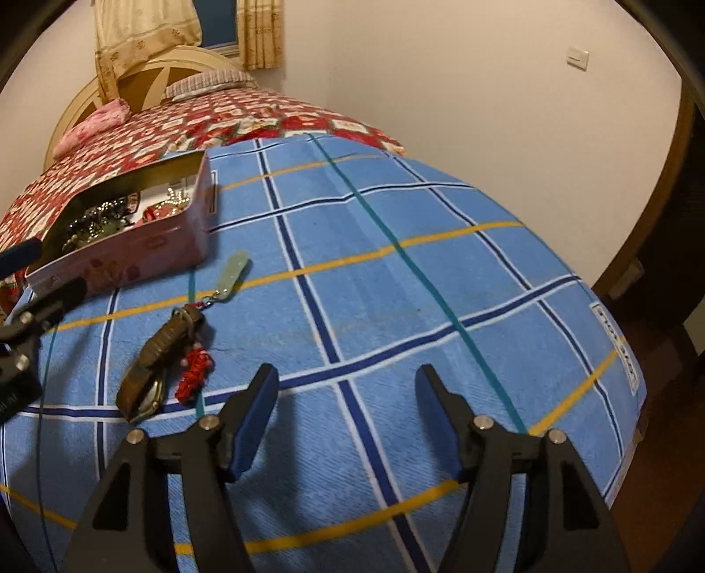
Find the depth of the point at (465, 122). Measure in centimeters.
98.9 centimeters.

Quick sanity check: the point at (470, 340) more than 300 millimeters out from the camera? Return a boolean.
False

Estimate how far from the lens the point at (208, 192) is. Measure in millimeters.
224 millimeters.

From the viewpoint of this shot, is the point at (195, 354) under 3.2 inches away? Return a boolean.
False

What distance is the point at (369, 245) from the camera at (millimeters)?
201 millimeters.

